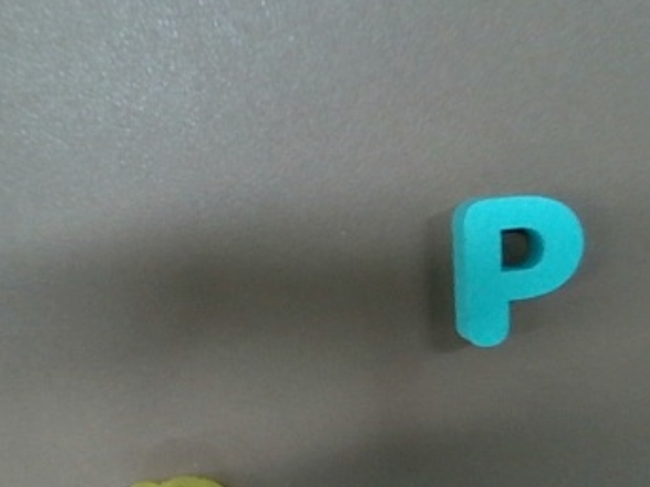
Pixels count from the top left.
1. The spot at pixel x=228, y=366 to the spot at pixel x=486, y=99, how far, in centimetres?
7.9 cm.
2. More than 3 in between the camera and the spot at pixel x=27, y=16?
Yes.
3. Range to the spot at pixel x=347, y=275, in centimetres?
16.0 cm.
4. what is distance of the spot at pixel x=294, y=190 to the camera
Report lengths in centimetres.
15.6 cm.
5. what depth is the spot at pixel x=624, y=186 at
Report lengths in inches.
6.5 in.
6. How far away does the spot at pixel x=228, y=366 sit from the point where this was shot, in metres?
0.159 m.
